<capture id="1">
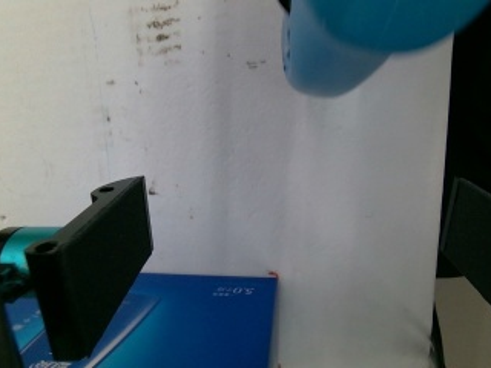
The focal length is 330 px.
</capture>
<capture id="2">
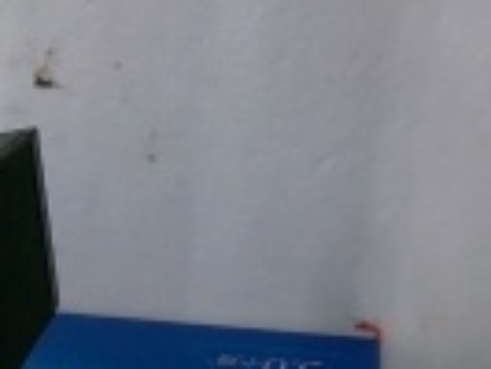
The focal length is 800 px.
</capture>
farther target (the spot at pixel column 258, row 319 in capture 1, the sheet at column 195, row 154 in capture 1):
sheet at column 195, row 154 in capture 1
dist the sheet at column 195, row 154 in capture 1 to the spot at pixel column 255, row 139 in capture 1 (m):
0.055
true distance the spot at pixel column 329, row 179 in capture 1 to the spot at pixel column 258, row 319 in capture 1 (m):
0.128
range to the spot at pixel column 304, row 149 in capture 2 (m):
0.257
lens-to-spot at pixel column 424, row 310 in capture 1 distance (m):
0.290
